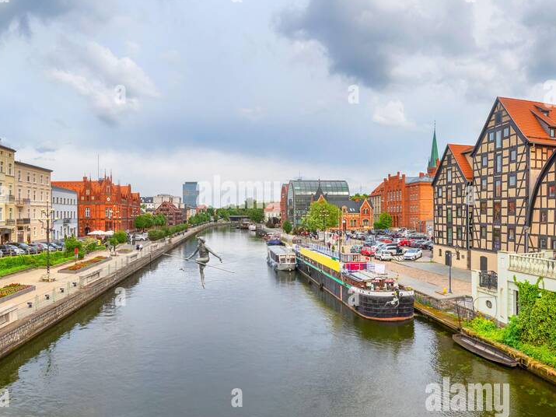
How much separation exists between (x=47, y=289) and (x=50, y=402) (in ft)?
56.1

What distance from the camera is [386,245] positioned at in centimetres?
5384

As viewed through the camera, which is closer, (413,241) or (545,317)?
(545,317)

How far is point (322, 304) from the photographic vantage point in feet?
111

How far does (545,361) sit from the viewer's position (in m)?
17.8

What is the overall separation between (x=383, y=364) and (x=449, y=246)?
2816 centimetres

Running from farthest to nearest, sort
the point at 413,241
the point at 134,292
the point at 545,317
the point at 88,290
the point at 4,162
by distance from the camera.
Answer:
the point at 413,241
the point at 4,162
the point at 134,292
the point at 88,290
the point at 545,317

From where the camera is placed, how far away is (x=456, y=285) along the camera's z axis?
33.0 m

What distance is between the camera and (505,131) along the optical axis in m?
38.1

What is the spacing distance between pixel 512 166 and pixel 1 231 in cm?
5436

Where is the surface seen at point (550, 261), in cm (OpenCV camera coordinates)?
(1167, 235, 1988)

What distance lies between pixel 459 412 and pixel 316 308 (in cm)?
1757

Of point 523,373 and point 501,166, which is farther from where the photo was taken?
point 501,166

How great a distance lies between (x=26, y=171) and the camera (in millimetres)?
56850

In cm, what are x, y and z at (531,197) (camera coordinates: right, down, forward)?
(1910, -71, 3520)

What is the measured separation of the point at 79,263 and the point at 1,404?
31.3 m

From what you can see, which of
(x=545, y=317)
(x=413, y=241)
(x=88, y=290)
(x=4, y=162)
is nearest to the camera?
(x=545, y=317)

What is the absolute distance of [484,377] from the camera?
18.4m

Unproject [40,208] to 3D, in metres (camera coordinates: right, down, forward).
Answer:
(-34.51, 0.14, 59.73)

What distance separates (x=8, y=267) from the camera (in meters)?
34.2

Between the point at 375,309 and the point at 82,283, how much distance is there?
2197 cm

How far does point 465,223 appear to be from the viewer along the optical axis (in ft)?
140

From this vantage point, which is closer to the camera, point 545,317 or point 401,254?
point 545,317
